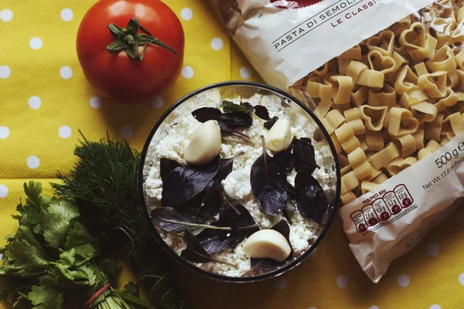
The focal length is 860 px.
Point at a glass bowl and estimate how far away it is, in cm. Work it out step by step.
Position in the image: (242, 93)
Opposite edges: (158, 120), (333, 215)
Size in pixels = √((333 − 158)² + (215 − 120)²) = 199 px
Actual size ≈ 13.5 cm
Distance from the camera = focal length × actual size / size in pixels = 860 × 13.5 / 199 = 58.3 cm
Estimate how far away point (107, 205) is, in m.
0.594
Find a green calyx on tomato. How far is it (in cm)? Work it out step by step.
Position in the image: (134, 40)
Opposite edges: (110, 32), (180, 56)
Size in pixels = √((180 − 110)² + (56 − 32)²) = 74 px
Actual size ≈ 5.0 cm
Distance from the camera = focal length × actual size / size in pixels = 860 × 5.0 / 74 = 58.1 cm
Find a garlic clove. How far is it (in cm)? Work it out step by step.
Position in the image: (267, 246)
Opposite edges: (244, 243), (291, 248)
Size in pixels = √((291 − 244)² + (248 − 243)²) = 47 px
Actual size ≈ 2.9 cm
Distance from the camera = focal length × actual size / size in pixels = 860 × 2.9 / 47 = 53.1 cm
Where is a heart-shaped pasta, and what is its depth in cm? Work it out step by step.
Position in the image: (418, 42)
Opposite edges: (408, 28), (431, 57)
Size in pixels = √((431 − 408)² + (57 − 28)²) = 37 px
Actual size ≈ 2.5 cm
Distance from the camera = focal length × actual size / size in pixels = 860 × 2.5 / 37 = 58.1 cm
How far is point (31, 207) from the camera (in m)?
0.588
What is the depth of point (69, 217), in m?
0.584
